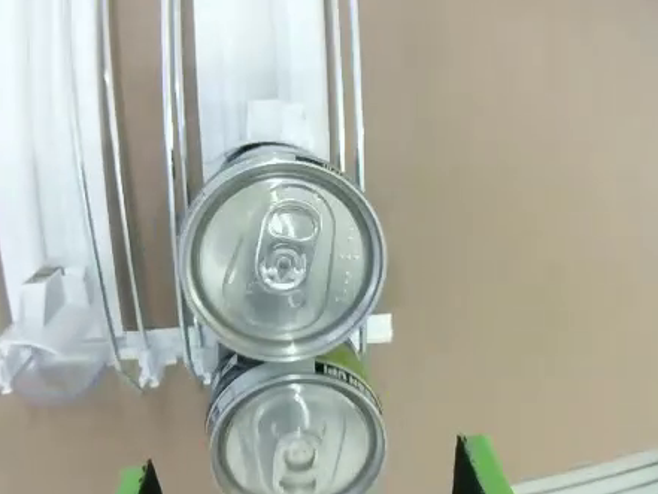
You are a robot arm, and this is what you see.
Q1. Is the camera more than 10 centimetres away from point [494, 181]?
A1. Yes

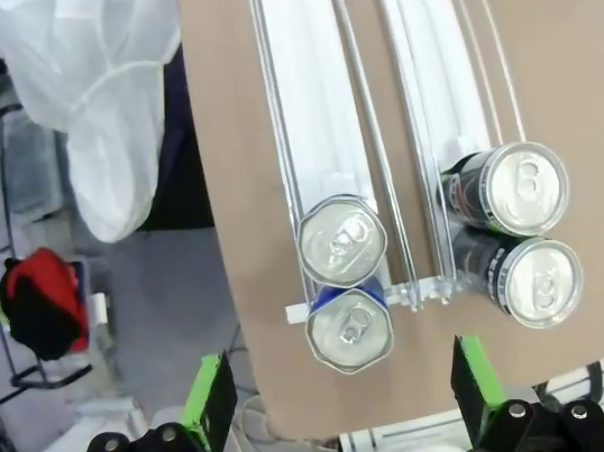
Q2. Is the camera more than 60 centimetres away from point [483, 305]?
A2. No

